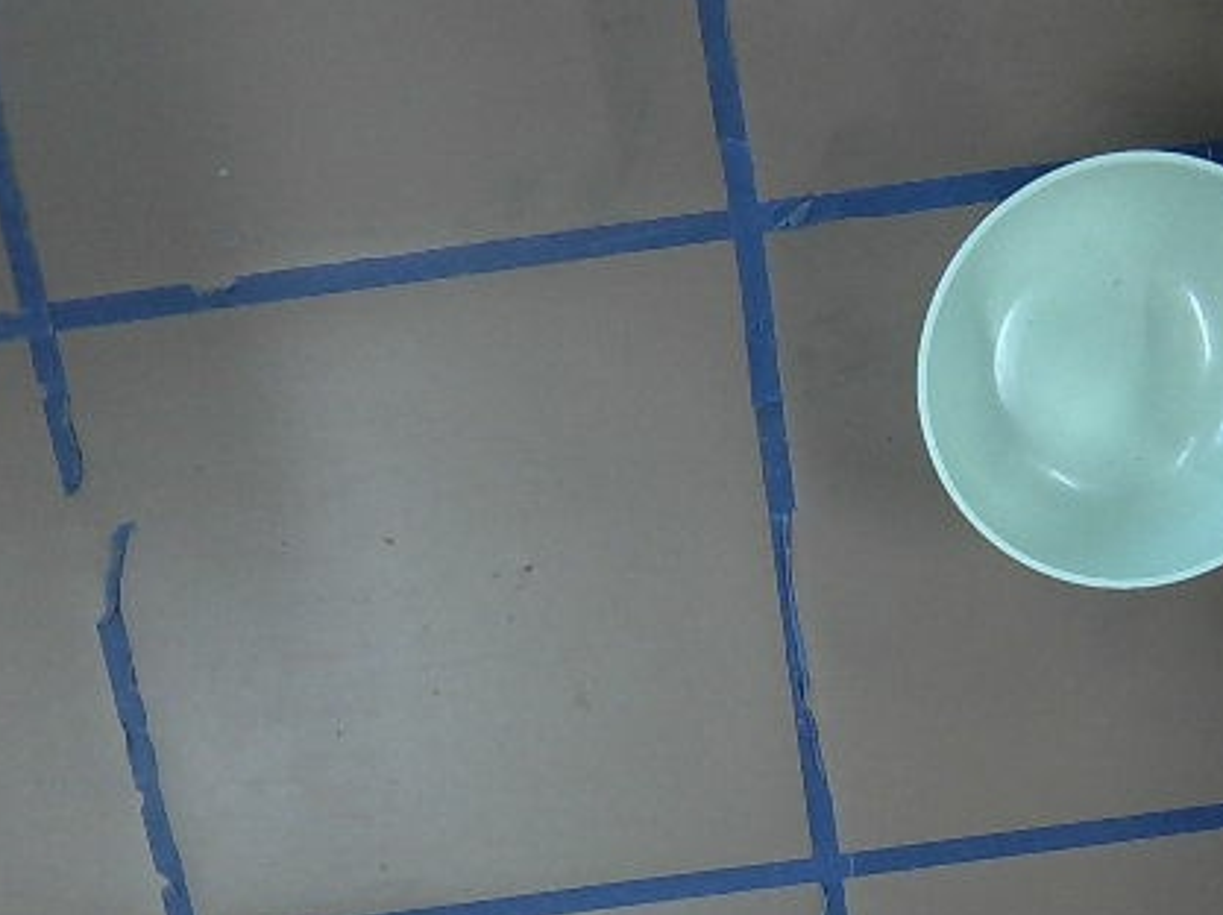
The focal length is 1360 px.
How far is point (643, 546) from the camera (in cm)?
49.3
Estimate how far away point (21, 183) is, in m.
0.462
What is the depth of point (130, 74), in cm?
45.5
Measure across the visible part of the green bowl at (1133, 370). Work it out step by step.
Real size ≈ 13.5 cm
Edges: (1133, 153), (1133, 585)
Size in the image = 585 − 153 = 432 px
